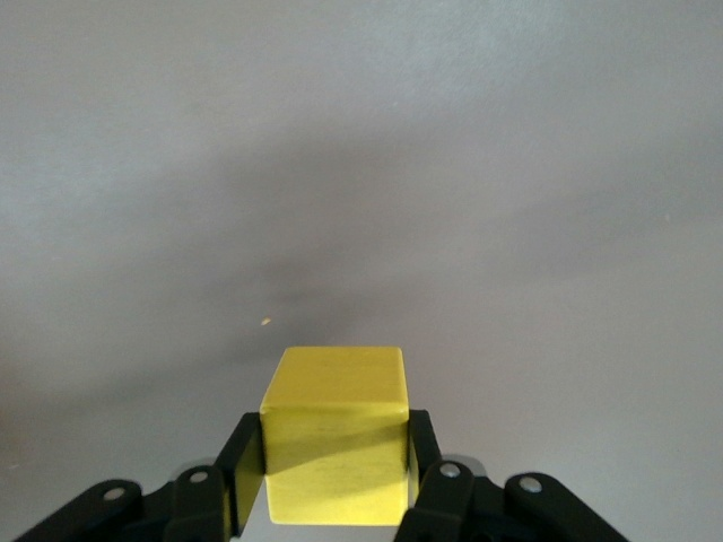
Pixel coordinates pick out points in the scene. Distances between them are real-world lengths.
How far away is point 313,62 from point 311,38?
0.01m

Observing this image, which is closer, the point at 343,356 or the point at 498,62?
the point at 343,356

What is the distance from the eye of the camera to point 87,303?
0.36m

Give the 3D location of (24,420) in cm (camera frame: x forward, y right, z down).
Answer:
(41.0, -32.1, 14.0)

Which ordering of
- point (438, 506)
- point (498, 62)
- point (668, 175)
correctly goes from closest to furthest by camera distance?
1. point (438, 506)
2. point (498, 62)
3. point (668, 175)

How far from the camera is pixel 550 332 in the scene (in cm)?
35.1

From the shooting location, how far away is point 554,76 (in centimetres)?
28.2

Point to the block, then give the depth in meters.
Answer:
(336, 435), 0.143 meters

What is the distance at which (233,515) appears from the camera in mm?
120

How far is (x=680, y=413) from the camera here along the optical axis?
0.38m

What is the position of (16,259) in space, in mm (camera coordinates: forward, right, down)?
(348, -280, -11)

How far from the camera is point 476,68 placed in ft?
0.93

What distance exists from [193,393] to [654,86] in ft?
1.40

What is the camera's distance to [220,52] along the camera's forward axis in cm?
28.6

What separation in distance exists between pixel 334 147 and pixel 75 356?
294mm

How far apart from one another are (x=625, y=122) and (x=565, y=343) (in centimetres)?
17.2

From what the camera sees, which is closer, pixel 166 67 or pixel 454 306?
pixel 166 67

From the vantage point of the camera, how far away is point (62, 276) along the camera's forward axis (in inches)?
13.85
